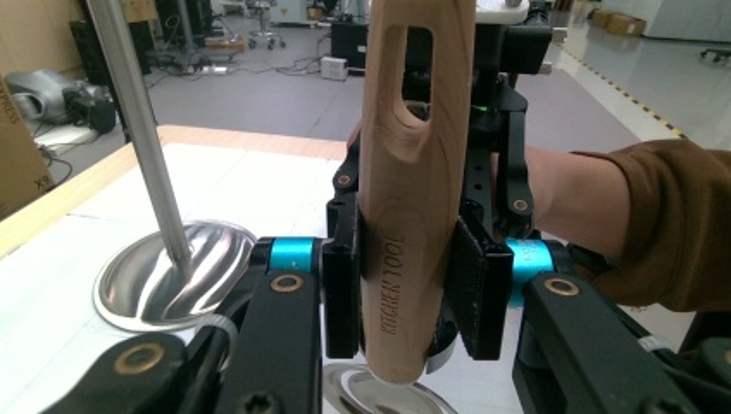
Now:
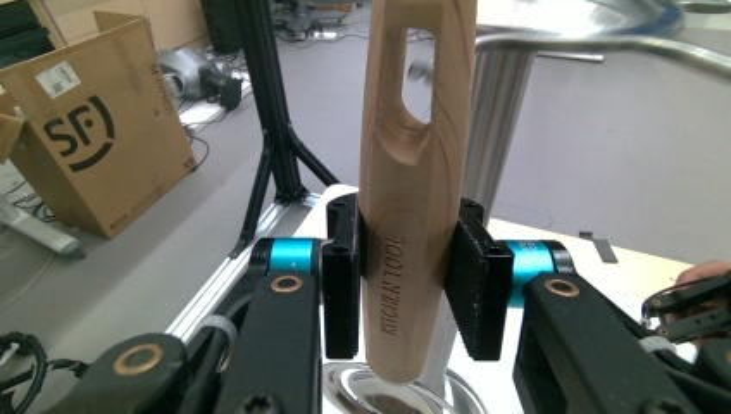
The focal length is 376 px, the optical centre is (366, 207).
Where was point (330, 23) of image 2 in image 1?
[220, 60]
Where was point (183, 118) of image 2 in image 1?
[41, 140]
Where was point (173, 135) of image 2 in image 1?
[20, 151]
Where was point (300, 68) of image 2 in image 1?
[187, 97]
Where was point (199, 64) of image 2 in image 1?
[63, 86]
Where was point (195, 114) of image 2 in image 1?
[57, 137]
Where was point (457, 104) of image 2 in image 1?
moved
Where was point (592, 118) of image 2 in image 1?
hidden
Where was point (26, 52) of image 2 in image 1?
out of view
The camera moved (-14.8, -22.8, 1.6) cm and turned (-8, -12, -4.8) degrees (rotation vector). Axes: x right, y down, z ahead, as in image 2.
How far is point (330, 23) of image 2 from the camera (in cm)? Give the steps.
Same point in image 1: (220, 60)
Lens distortion: small
With the camera's turn undone = (220, 60) rotated by (8, 12, 4.8) degrees = (313, -3)
Disparity in y = -3 - 23 = -26 px
Pixels from centre = -3 - 207 = -210 px
Depth = (focal length × move down - pixels from centre × move ahead) / disparity = (376 × (-22.8) - (-210) × 1.6) / (-26) = (-8572.8 - (-336)) / (-26) = -8236.8 / (-26) = 316.8 cm
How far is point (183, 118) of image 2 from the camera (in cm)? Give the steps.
Same point in image 1: (41, 140)
Lens distortion: small
With the camera's turn undone = (41, 140) rotated by (8, 12, 4.8) degrees = (158, 76)
Disparity in y = 76 - 118 = -42 px
Pixels from centre = 76 - 207 = -131 px
Depth = (focal length × move down - pixels from centre × move ahead) / disparity = (376 × (-22.8) - (-131) × 1.6) / (-42) = (-8572.8 - (-209.6)) / (-42) = -8363.2 / (-42) = 199.1 cm
